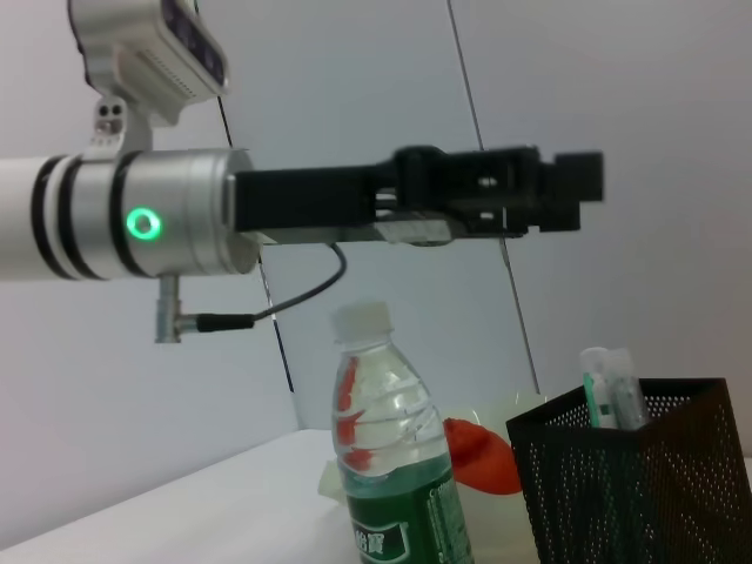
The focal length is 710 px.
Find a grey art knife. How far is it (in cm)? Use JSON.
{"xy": [625, 395], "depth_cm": 34.7}
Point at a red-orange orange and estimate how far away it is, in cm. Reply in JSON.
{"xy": [482, 458], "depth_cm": 48.2}
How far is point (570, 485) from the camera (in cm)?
31.0
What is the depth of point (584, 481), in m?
0.303
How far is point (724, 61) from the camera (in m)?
0.472
